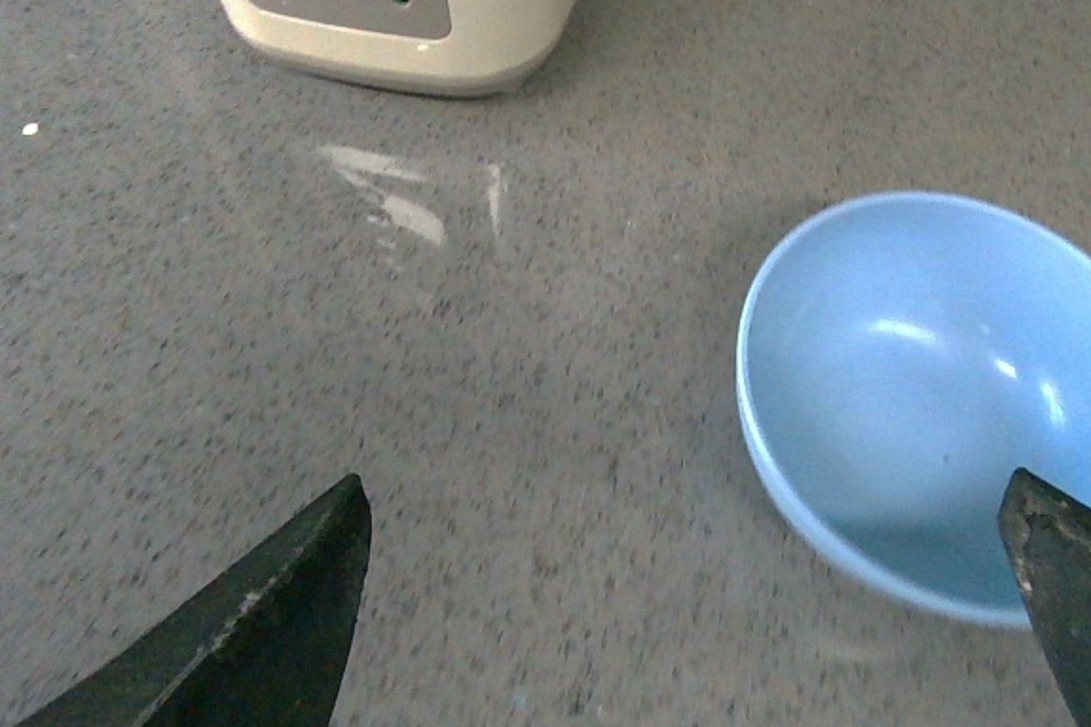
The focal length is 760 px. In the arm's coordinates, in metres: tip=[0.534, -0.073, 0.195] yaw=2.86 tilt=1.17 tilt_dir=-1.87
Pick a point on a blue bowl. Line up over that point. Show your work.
Blue bowl: at (934, 346)
Where the gripper would land: (598, 716)
Offset right in the image ≈ 0.115 m
Offset up in the image ≈ 0.117 m
Image right, in the arm's axes = (cos(yaw), sin(yaw)) = (cos(2.86), sin(2.86)) = (-0.961, 0.278)
Image up, in the arm's axes = (-sin(yaw), cos(yaw)) = (-0.278, -0.961)
Move = offset right × image right + offset up × image up = 0.115 × (-0.961, 0.278) + 0.117 × (-0.278, -0.961) = (-0.143, -0.080) m
Goal = tip + move = (0.534, -0.073) + (-0.143, -0.080) = (0.391, -0.153) m
Distance to move = √((-0.143)² + (-0.080)²) = 0.164 m
Already lined up (within 0.02 m)? 0.164 ≥ 0.02, so no
